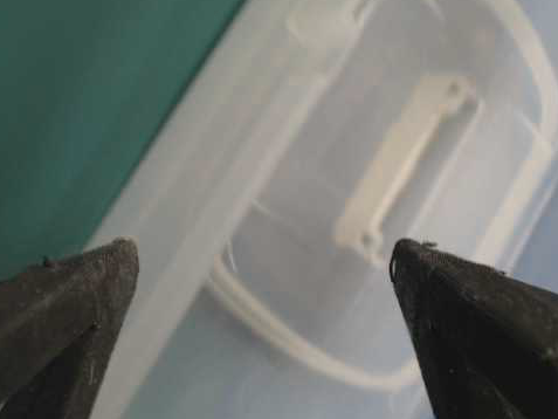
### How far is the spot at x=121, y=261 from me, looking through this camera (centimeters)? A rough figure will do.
15 cm

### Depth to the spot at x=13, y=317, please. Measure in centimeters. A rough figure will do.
11 cm

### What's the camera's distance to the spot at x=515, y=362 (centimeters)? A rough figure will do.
10 cm

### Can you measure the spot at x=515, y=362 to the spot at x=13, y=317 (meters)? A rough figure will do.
0.07 m

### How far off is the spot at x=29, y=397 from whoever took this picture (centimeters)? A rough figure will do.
13 cm

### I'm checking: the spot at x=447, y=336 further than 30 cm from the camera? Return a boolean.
False

